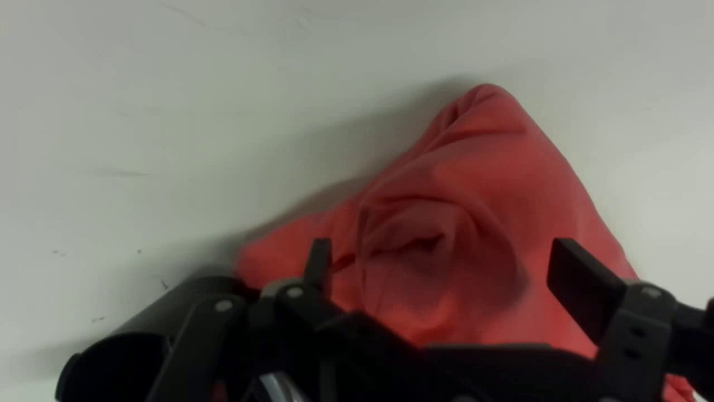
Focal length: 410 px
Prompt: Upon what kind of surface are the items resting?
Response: A pale, whitish flat surface

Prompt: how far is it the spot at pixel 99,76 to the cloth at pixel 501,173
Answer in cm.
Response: 24.3 centimeters.

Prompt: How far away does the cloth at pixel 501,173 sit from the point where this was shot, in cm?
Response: 18.2 centimeters.

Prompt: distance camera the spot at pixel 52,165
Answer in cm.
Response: 26.7 centimeters.

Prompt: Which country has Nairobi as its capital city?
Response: Kenya

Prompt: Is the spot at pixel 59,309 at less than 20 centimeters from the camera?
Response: No.

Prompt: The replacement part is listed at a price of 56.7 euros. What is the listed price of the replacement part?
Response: The replacement part is listed at 56.7 euros.

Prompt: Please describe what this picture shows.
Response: A crumpled pinkish-red cloth lies on a pale surface with a few small dark marks, with black gripper parts and a dark, rounded object along the lower edge.

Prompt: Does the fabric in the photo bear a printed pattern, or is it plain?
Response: The fabric appears plain, with visible folds and creases.

